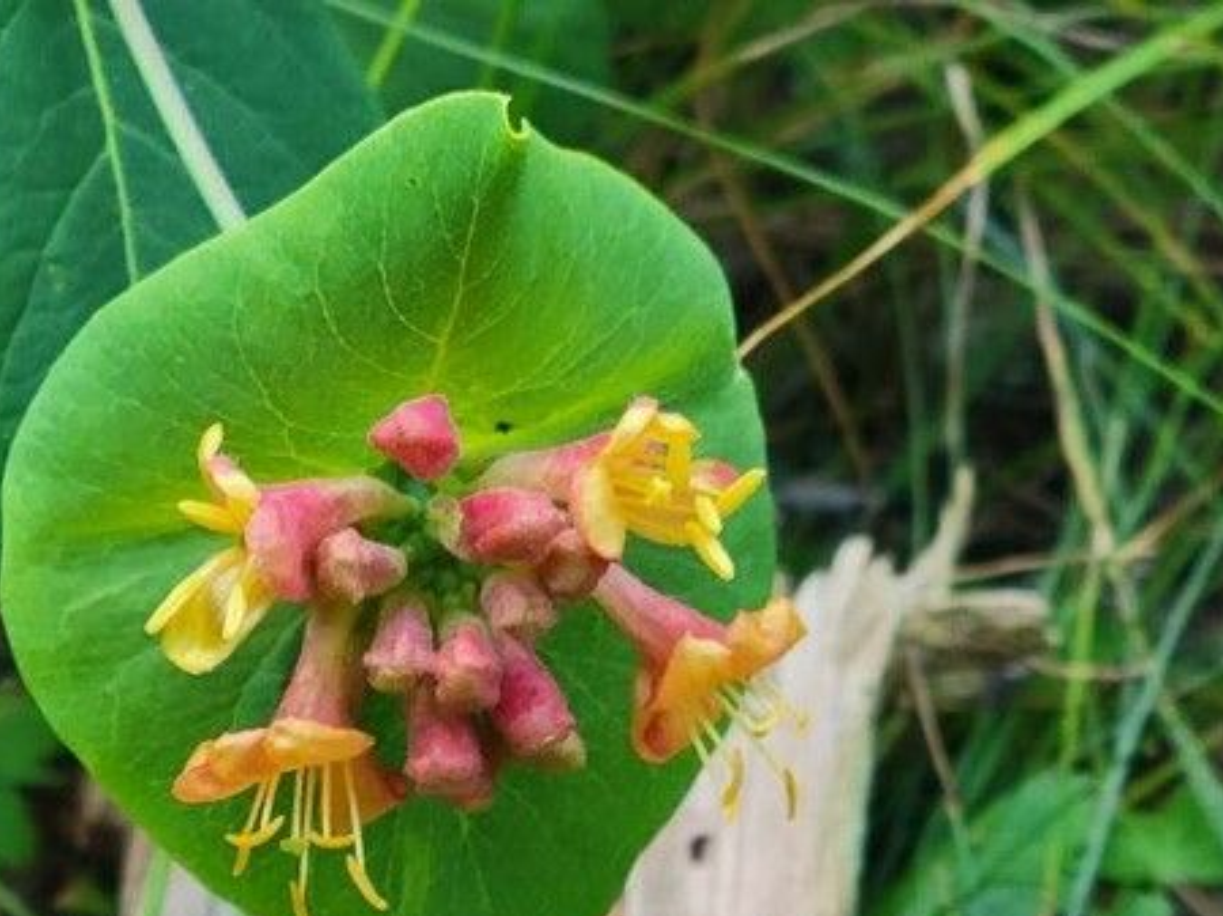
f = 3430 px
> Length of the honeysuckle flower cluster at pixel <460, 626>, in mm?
58 millimetres
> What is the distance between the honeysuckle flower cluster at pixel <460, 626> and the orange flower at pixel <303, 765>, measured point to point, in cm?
2.4 centimetres
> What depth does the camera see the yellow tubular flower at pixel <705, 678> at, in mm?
323 millimetres
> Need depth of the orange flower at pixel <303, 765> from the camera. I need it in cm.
31.2 centimetres
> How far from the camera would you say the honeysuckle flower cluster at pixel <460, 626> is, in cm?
32.7 centimetres
